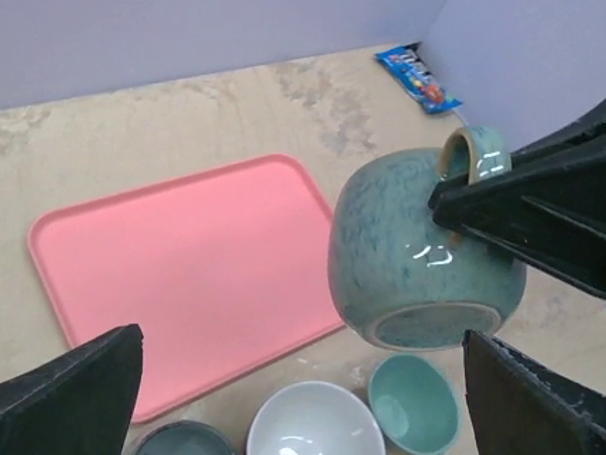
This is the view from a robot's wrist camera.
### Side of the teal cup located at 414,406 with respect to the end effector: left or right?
right

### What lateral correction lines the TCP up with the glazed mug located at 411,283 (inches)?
1.8 inches to the right

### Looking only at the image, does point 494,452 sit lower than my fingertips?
yes

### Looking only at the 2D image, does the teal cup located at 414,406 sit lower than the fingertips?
yes

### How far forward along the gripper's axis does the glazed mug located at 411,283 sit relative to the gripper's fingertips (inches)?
2.9 inches

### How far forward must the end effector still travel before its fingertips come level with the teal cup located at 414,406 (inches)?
6.4 inches

